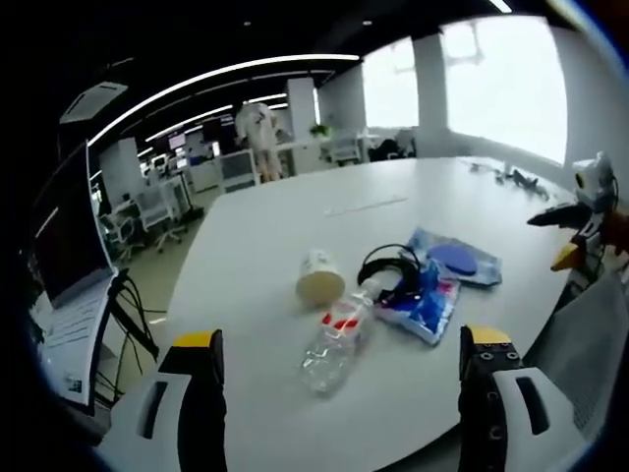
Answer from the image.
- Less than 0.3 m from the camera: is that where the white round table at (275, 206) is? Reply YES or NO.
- NO.
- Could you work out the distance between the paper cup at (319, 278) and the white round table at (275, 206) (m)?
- 0.501 m.
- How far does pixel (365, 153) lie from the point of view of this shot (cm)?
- 301.0 cm.
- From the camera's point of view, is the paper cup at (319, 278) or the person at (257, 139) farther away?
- The person.
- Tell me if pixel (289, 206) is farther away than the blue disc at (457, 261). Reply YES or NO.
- YES.
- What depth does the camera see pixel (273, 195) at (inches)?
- 33.5 in.
